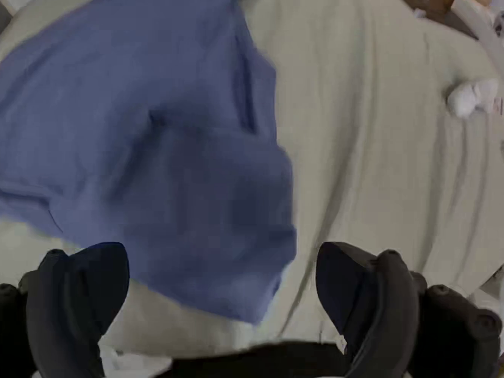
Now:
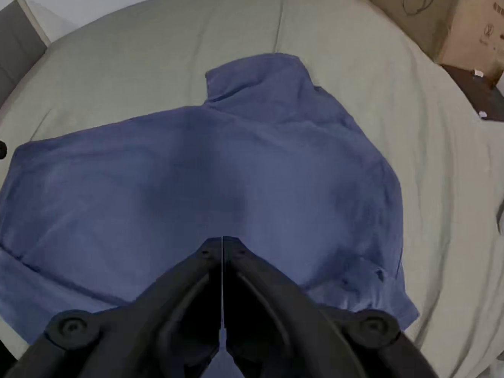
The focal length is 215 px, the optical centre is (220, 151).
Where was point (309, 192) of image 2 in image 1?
[191, 49]
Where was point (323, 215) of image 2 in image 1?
[201, 63]
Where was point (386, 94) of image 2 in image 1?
out of view
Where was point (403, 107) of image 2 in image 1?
out of view
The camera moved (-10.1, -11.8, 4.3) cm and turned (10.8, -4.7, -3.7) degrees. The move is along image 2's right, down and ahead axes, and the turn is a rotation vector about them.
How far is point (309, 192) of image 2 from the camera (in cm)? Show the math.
Match in image 1: (191, 49)
Lens distortion: too large to triangulate
Depth ≈ 21.0 cm
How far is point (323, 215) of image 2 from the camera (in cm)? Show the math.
Match in image 1: (201, 63)
Lens distortion: too large to triangulate
Depth ≈ 19.4 cm
